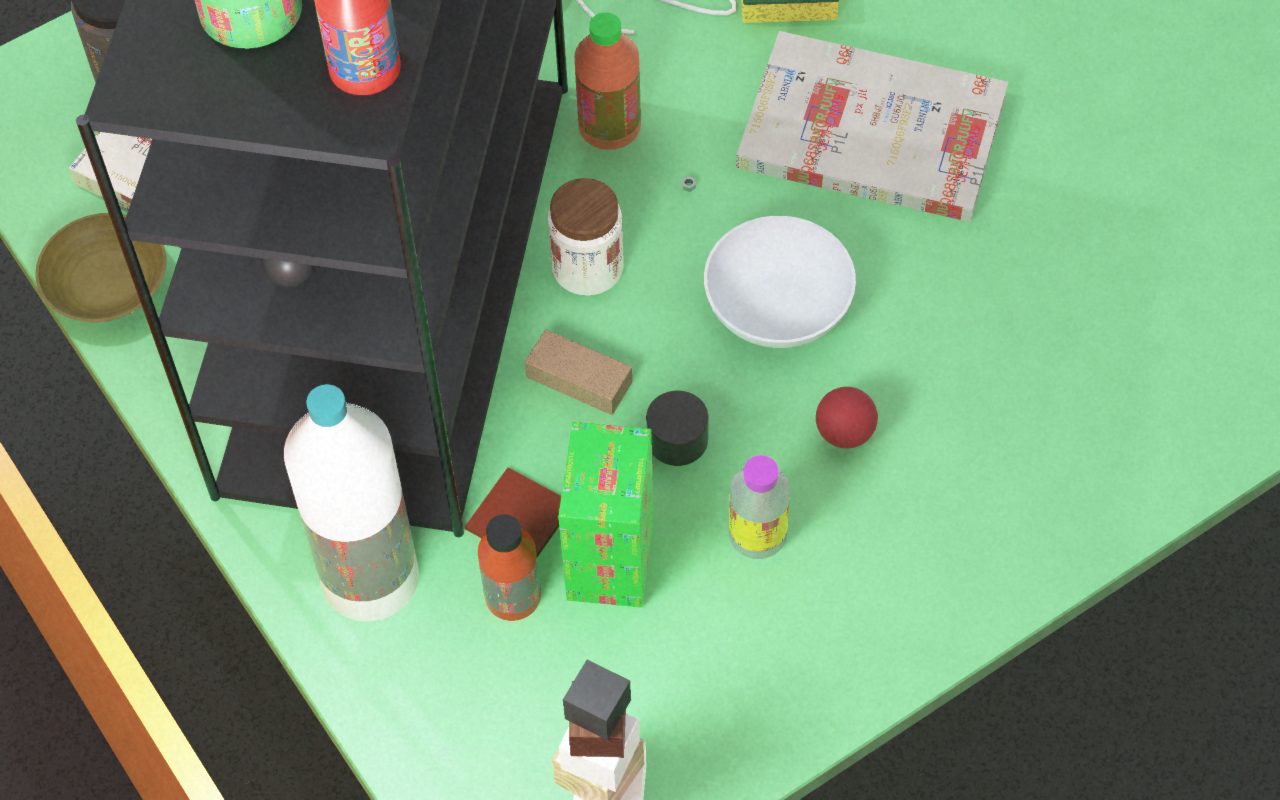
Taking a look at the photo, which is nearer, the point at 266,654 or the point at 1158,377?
the point at 1158,377

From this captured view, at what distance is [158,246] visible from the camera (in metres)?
2.35

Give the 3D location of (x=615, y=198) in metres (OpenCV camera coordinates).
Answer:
(-0.023, -0.187, 2.263)

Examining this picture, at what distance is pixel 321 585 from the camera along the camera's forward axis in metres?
2.16

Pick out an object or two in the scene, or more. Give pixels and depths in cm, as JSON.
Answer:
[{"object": "box", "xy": [607, 514], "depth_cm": 203.4}]

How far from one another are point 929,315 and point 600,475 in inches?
16.98

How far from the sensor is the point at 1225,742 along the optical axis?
2.98 meters

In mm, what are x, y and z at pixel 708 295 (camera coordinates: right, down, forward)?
(64, -98, 2281)

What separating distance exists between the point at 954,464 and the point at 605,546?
1.191ft

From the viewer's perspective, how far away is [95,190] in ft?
7.87

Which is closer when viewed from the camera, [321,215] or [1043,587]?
[321,215]

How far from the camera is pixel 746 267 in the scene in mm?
2338

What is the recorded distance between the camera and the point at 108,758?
2990mm

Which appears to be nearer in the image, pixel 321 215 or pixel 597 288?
pixel 321 215

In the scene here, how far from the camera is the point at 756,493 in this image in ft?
6.92

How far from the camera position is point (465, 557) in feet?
7.21

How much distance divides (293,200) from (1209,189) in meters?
0.97

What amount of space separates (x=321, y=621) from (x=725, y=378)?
43.9 centimetres
